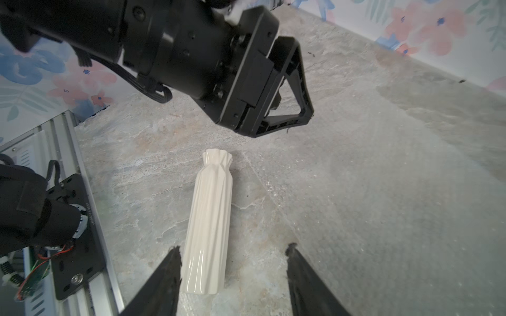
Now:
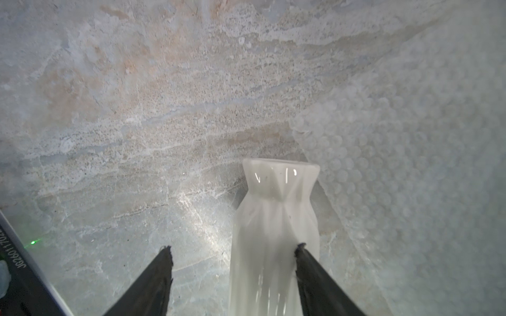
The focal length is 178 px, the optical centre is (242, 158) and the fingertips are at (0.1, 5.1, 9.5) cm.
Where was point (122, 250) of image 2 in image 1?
[152, 212]
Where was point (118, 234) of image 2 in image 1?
[152, 203]
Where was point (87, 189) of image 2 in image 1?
[142, 182]
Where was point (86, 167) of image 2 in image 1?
[145, 171]
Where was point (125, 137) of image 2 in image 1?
[167, 158]
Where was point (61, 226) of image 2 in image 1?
[122, 201]
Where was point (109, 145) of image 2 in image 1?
[159, 162]
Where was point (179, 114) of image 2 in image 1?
[194, 148]
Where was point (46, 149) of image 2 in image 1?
[128, 164]
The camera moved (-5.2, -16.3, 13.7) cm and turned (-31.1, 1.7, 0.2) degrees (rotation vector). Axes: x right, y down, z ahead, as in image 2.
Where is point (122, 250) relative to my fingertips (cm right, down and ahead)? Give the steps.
Match in image 1: (152, 212)
Lens distortion: small
With the camera's turn undone = (152, 212) rotated by (31.1, -1.7, -0.2) degrees = (146, 113)
Disparity in y = 113 - 250 = -137 px
Pixels from centre = 113 - 158 = -45 px
Depth = (focal length * move down - pixels from centre * move ahead) / disparity = (178 * (-16.3) - (-45) * 13.7) / (-137) = (-2901.4 - (-616.5)) / (-137) = -2284.9 / (-137) = 16.7 cm
Right of the camera ≈ -11.3 cm
Down from the camera ≈ 8.0 cm
From the fingertips = (right, down, depth) - fingertips = (-11.3, 8.0, 16.7) - (0.1, 5.1, 9.5) = (-11.4, 2.9, 7.2) cm
Between the fingers? no
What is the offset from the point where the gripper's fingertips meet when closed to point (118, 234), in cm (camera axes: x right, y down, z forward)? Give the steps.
Match in image 1: (152, 203)
Lens distortion: small
With the camera's turn undone = (152, 203) rotated by (31.1, -1.7, -0.2) degrees = (144, 104)
Disparity in y = 104 - 234 = -130 px
Pixels from centre = 104 - 158 = -54 px
Depth = (focal length * move down - pixels from centre * move ahead) / disparity = (178 * (-16.3) - (-54) * 13.7) / (-130) = (-2901.4 - (-739.8)) / (-130) = -2161.6 / (-130) = 16.6 cm
Right of the camera ≈ -11.6 cm
Down from the camera ≈ 6.7 cm
From the fingertips = (right, down, depth) - fingertips = (-11.6, 6.7, 16.6) - (0.1, 5.1, 9.5) = (-11.7, 1.6, 7.1) cm
Between the fingers? no
